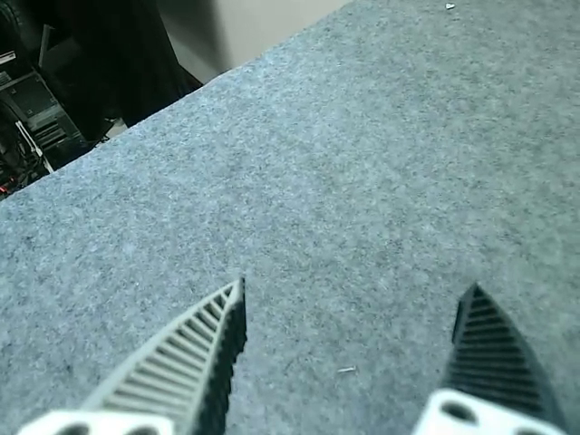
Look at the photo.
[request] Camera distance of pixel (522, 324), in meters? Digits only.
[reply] 0.211
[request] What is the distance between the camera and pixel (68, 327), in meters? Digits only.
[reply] 0.250
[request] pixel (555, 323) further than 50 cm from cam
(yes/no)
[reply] No
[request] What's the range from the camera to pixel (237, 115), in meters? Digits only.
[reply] 0.336
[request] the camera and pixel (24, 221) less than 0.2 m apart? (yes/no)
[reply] No
